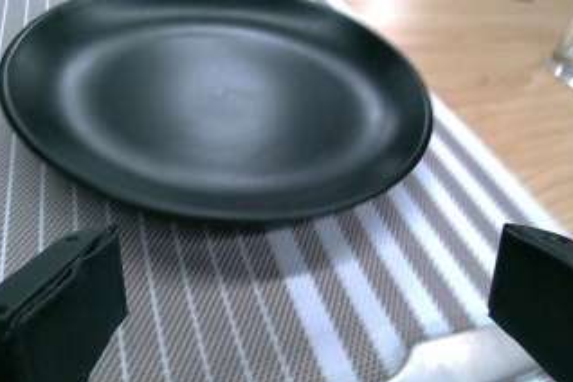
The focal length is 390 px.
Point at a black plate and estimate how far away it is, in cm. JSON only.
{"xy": [215, 100], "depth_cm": 21.8}
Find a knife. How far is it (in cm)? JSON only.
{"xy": [431, 379], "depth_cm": 13.6}
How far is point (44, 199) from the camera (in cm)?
16.6
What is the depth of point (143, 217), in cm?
16.7
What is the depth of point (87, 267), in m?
0.073
